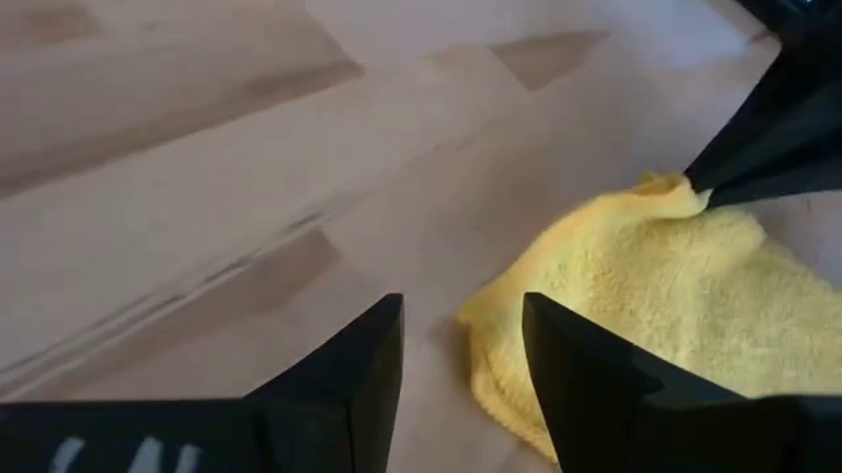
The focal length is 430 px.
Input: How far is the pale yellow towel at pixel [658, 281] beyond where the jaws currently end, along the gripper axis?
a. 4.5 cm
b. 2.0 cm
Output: a
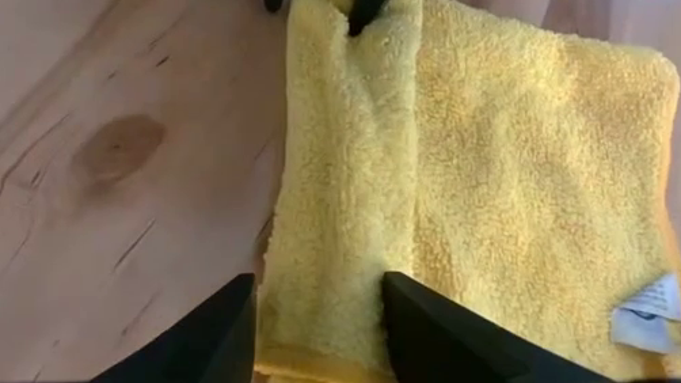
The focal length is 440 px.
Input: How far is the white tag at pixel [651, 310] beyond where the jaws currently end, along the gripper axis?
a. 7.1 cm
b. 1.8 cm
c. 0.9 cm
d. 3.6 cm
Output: d
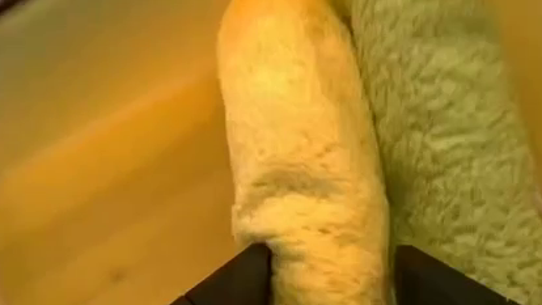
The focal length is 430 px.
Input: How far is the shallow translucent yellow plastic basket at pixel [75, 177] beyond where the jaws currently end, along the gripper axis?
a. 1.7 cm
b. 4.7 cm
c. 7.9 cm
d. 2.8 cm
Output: c
